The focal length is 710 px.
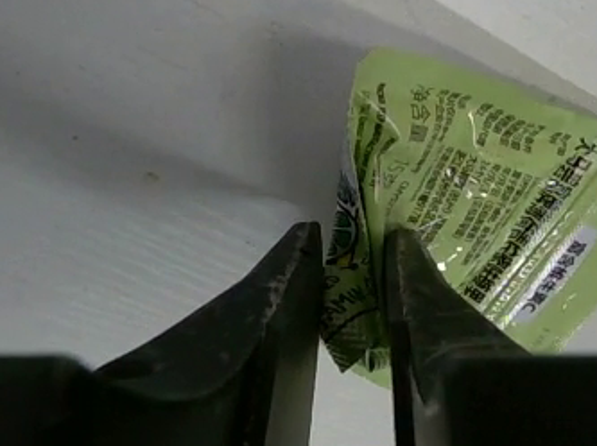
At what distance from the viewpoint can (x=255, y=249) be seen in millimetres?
163

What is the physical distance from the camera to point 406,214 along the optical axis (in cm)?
14.9

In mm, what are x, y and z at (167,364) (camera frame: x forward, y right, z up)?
(81, -14, -15)

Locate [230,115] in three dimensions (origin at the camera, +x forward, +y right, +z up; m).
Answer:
(0.142, -0.013, 0.022)

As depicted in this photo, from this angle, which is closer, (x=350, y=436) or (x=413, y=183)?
(x=413, y=183)

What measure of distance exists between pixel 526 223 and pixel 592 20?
48 millimetres

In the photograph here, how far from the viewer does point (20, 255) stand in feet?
0.515

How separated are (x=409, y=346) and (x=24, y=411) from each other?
5.6 cm

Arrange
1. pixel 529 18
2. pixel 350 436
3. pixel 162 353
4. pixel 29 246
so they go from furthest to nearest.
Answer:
pixel 350 436
pixel 29 246
pixel 529 18
pixel 162 353

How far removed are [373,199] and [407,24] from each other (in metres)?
0.036

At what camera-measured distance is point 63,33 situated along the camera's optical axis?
0.128m

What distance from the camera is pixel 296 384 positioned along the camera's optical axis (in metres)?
0.104

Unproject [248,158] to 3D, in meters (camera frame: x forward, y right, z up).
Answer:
(0.148, -0.010, 0.014)

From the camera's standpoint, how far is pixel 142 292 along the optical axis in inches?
6.56

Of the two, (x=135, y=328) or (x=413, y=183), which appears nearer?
(x=413, y=183)

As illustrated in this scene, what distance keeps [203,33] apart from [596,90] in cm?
8.4

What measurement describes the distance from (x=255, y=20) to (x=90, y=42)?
30mm

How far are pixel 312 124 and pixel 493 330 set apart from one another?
0.225 ft

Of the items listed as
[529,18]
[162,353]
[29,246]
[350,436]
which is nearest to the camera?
[162,353]

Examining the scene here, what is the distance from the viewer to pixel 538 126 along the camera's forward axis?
14.6 cm

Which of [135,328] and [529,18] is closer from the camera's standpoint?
[529,18]

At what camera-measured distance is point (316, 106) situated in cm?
14.2

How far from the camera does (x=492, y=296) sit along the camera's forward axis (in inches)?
6.68
